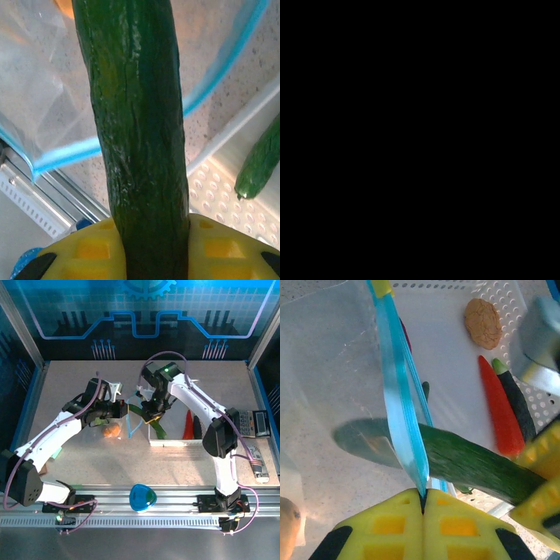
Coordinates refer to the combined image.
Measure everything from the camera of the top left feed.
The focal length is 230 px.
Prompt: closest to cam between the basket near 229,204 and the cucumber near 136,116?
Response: The cucumber.

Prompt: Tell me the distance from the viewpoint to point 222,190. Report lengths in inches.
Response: 8.4in.

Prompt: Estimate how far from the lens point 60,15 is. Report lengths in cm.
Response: 25.9cm.

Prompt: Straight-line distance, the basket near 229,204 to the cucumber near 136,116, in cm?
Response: 18.2cm.

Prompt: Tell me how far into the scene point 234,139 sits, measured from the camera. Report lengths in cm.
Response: 22.2cm.

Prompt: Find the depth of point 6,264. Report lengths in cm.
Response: 55.9cm.

